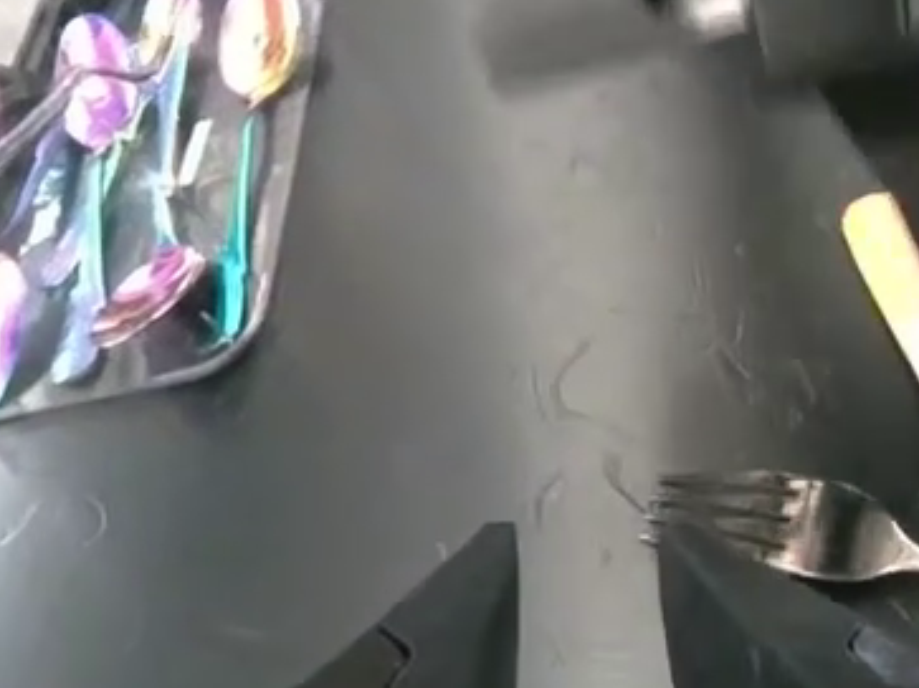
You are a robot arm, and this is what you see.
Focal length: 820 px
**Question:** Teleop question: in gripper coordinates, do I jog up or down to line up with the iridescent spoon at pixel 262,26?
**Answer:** up

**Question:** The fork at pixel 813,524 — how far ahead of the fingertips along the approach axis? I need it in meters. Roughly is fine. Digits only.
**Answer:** 0.08

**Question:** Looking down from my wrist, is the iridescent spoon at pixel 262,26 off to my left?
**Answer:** Yep

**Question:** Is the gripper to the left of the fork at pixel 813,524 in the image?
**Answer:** Yep

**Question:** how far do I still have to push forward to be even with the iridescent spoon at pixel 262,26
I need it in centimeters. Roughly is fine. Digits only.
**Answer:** 29

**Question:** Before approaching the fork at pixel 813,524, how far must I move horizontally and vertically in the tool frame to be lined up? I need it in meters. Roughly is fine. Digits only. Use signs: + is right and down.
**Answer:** [0.06, 0.04]

